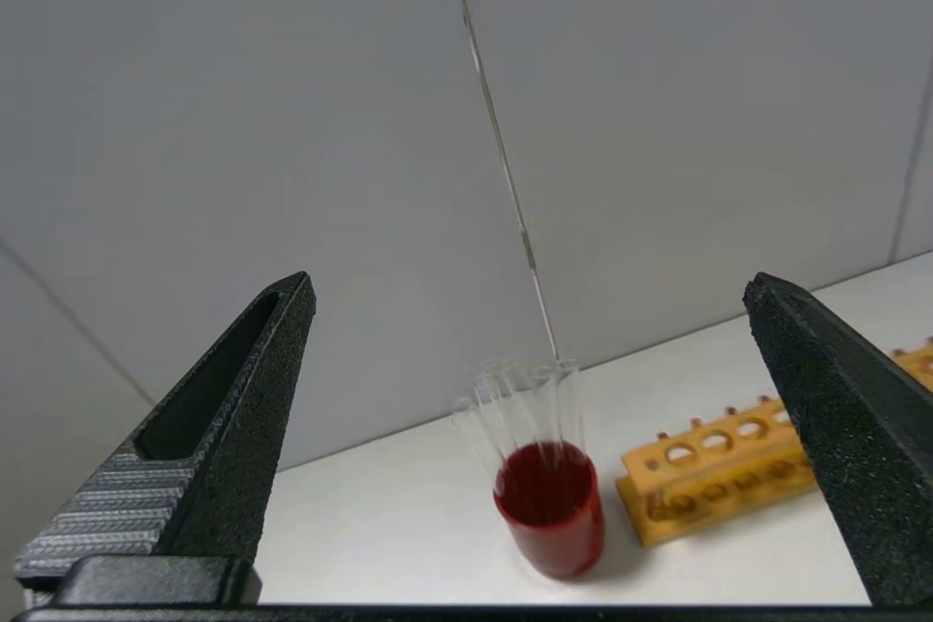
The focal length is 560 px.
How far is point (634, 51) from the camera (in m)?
0.436
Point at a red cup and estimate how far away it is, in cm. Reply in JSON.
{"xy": [549, 499], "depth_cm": 48.1}
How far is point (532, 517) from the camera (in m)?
0.474
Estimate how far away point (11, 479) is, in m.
0.592
